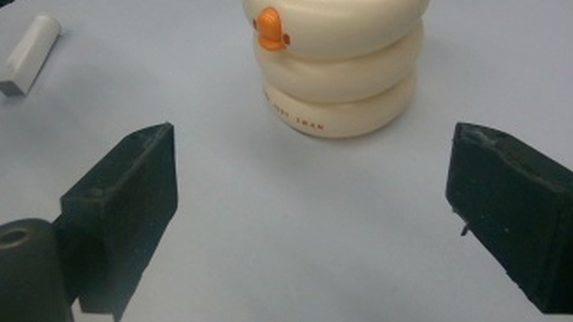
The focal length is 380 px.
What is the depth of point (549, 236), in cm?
6.6
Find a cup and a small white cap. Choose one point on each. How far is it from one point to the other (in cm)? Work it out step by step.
Cup: pixel (336, 36), depth ≈ 17.6 cm
Small white cap: pixel (29, 51), depth ≈ 32.9 cm
Gap across the image ≈ 24.4 cm
Depth gap = 32.9 − 17.6 = 15.3 cm
Distance = √(gap across the image² + depth gap²) = √(24.4² + 15.3²) = 28.8 cm
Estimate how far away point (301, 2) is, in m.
0.177
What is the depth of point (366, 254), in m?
0.194
